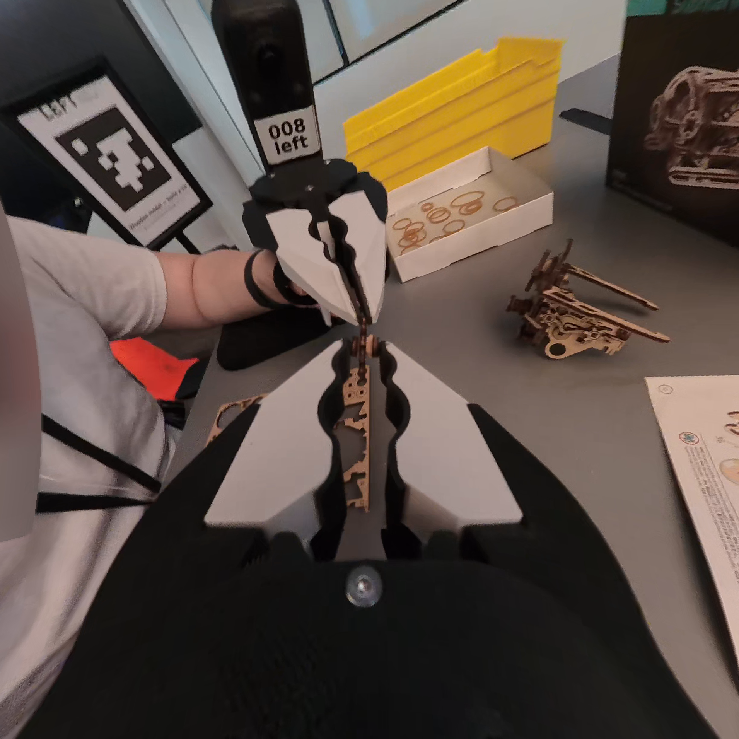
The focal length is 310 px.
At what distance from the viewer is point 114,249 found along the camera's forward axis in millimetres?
371

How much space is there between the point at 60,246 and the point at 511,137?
56.3 centimetres

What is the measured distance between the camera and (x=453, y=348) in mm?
277

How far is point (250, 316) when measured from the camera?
1.358ft

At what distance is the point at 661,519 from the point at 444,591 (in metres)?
0.18

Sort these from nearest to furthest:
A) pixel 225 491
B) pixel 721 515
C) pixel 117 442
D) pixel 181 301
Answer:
1. pixel 225 491
2. pixel 721 515
3. pixel 117 442
4. pixel 181 301

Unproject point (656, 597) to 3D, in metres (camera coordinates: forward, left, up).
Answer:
(0.142, -0.131, -0.104)

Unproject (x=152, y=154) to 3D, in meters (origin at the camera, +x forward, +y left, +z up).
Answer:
(0.725, 0.504, 0.501)

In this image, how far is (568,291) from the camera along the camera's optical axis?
7.99 inches

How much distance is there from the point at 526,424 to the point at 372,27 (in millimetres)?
2935

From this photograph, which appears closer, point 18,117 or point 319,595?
point 319,595

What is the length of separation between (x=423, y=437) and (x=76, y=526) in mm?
340

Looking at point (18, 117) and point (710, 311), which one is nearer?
point (710, 311)

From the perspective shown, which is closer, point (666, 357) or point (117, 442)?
point (666, 357)

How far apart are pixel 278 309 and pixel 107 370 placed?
197 mm

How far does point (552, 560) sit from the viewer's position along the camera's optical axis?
57 mm

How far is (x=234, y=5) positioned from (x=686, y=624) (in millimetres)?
348

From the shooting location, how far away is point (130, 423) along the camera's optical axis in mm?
341

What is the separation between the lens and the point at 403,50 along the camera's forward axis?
6.833 ft

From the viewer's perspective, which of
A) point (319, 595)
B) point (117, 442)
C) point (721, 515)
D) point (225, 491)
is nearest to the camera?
point (319, 595)

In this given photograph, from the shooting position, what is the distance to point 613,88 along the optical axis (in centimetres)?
46.4

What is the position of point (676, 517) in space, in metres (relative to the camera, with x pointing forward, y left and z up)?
(0.156, -0.154, -0.074)

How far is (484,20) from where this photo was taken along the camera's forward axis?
200.8 cm
